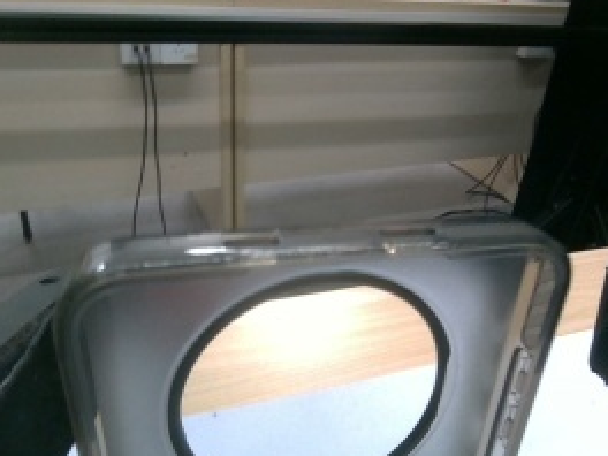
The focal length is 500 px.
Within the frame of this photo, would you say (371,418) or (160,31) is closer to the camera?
(371,418)

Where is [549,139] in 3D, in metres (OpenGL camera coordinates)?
(0.623, 0.225, -1.273)

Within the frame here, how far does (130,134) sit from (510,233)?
1268 millimetres

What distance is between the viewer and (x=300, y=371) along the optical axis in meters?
0.283

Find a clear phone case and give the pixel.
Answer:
(127, 429)

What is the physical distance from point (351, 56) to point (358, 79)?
6.9 cm

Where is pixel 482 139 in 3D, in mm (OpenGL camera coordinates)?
(609, 301, -1713)

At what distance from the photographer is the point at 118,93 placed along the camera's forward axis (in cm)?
118.3

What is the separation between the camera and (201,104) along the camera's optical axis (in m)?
1.276

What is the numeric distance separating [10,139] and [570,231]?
4.865 feet

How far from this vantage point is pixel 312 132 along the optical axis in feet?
4.788

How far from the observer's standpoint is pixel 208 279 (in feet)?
0.189

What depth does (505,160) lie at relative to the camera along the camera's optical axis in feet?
6.064

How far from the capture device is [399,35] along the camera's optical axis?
97.2 centimetres

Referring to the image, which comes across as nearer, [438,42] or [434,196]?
[438,42]

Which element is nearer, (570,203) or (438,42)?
(438,42)

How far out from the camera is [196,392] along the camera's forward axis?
0.864 ft

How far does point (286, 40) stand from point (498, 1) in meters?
0.980
